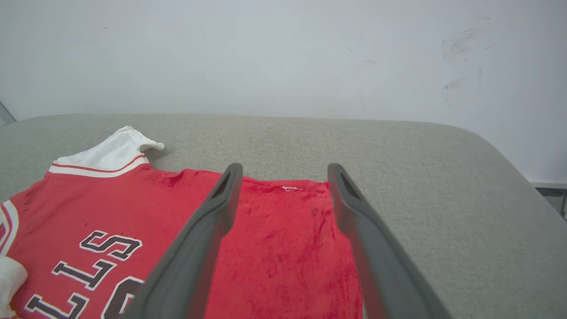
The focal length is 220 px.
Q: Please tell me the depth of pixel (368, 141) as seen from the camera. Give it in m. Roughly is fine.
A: 0.36m
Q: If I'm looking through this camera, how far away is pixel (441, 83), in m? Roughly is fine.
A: 0.51m
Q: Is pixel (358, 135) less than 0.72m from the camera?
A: yes
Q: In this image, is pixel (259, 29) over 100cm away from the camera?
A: no
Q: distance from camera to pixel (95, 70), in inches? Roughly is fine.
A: 24in
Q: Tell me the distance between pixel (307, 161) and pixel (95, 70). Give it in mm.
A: 682mm
